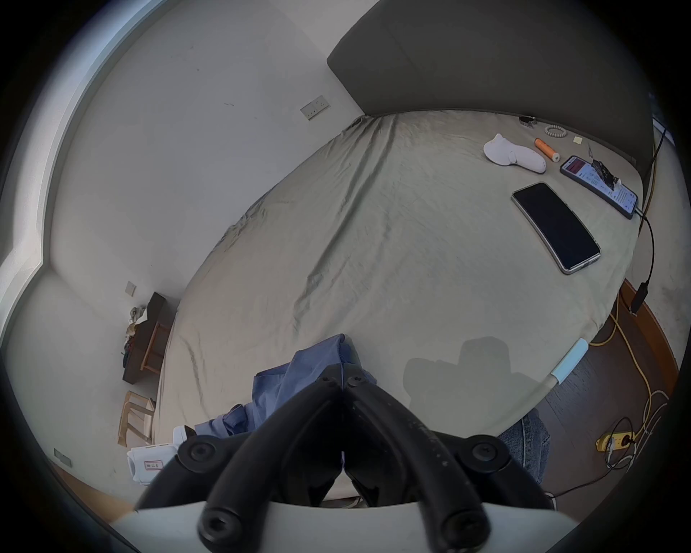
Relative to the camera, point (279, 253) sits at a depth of 567 millimeters.
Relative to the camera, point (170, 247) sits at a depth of 1213 millimeters.
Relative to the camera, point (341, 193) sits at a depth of 556 millimeters.
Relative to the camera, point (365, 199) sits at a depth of 464 millimeters.
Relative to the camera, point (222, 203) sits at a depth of 1204 millimeters.
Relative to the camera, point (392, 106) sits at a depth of 782 millimeters.
